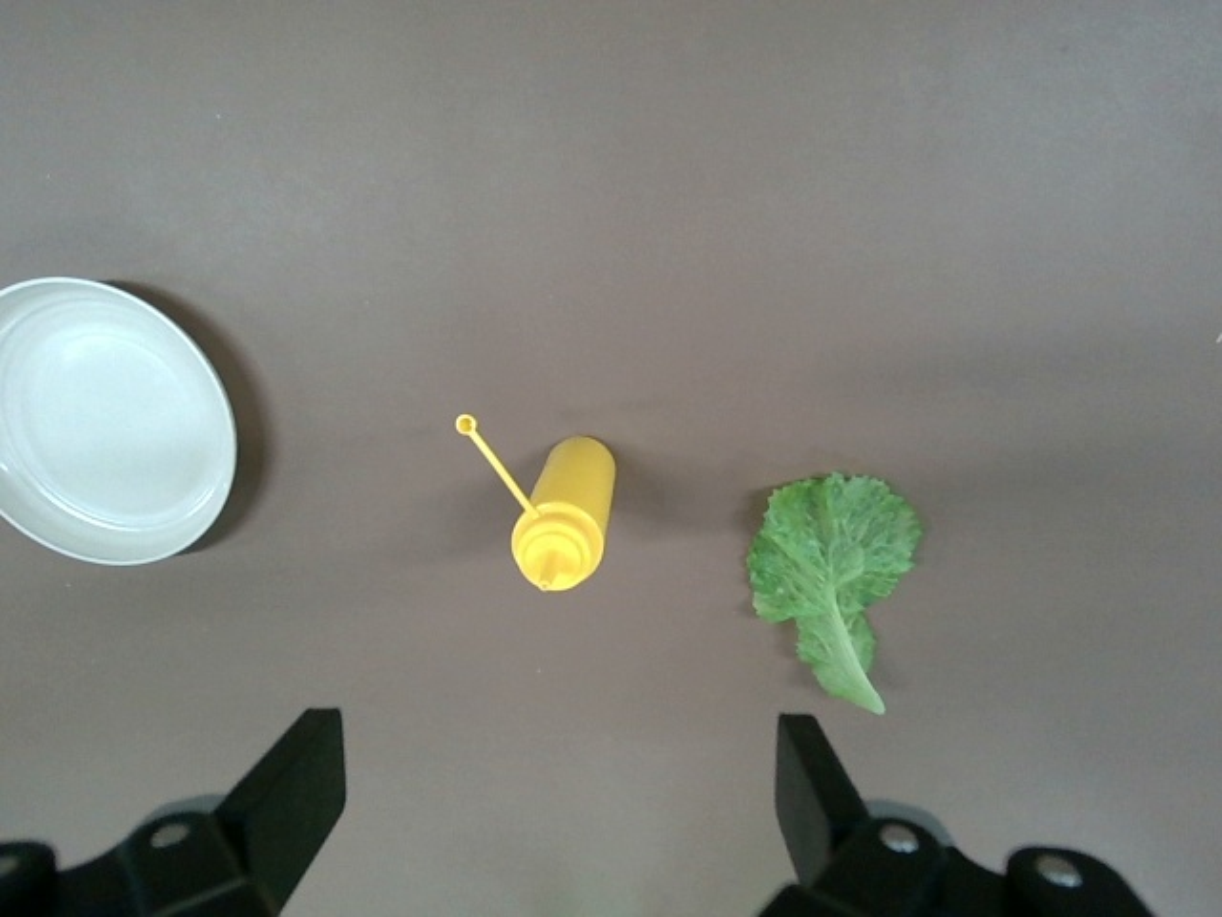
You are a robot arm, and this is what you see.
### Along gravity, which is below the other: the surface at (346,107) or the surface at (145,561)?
The surface at (346,107) is lower.

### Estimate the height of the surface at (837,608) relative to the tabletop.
It's 2.4 cm up.

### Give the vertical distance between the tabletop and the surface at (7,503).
Its height is 2.0 cm.

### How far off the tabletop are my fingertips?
The tips are 34.5 cm up.

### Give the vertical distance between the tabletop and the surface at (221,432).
Its height is 1.5 cm.

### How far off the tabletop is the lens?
It's 48.5 cm up.

